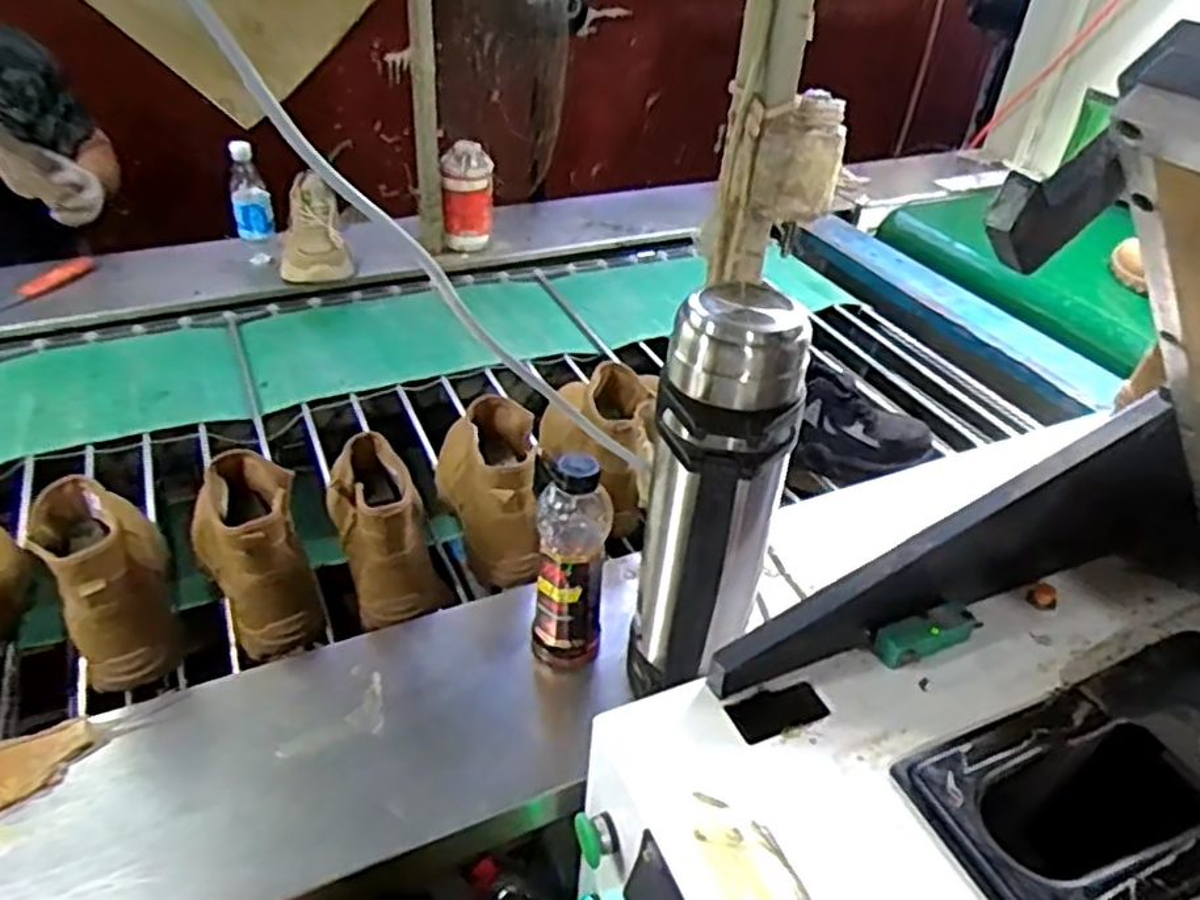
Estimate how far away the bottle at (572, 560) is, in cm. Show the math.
Edges: (576, 452), (567, 668)
Physical size parallel to the image plane ≈ 20.1 cm
Apparent size = √((576 − 567)² + (668 − 452)²) = 216 px
Focal length ≈ 840 px
Depth = focal length × physical size ÷ apparent size = 840 × 20.1 ÷ 216 = 78.2 cm
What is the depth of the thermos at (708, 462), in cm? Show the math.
Edges: (745, 281), (695, 678)
Physical size parallel to the image plane ≈ 33.0 cm
Apparent size = √((745 − 695)² + (678 − 281)²) = 400 px
Depth = focal length × physical size ÷ apparent size = 840 × 33.0 ÷ 400 = 69.3 cm
